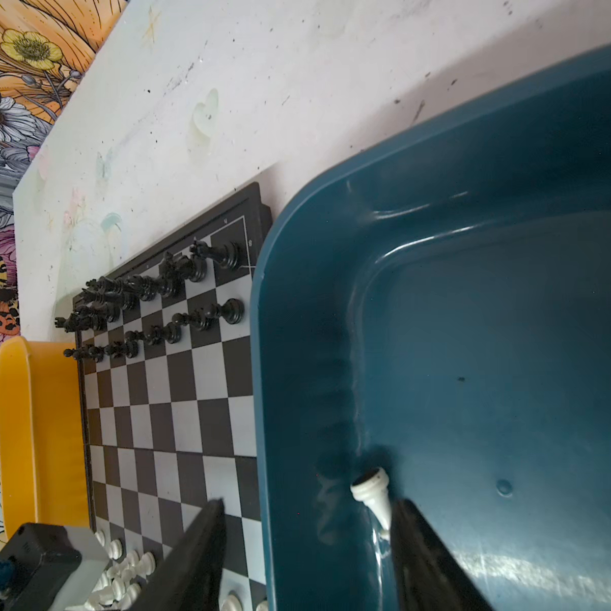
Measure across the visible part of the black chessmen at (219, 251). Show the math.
Physical size ≈ 3.0 cm
Opposite edges: (194, 243), (240, 259)
Apparent size = √((240 − 194)² + (259 − 243)²) = 49 px
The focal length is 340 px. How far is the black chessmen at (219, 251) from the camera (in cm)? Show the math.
Depth = focal length × physical size ÷ apparent size = 340 × 3.0 ÷ 49 = 20.8 cm
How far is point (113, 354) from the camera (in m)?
0.314
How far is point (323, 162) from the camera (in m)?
0.206
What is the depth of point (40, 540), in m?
0.187
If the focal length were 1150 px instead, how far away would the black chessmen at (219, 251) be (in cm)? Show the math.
Depth = focal length × physical size ÷ apparent size = 1150 × 3.0 ÷ 49 = 70.4 cm
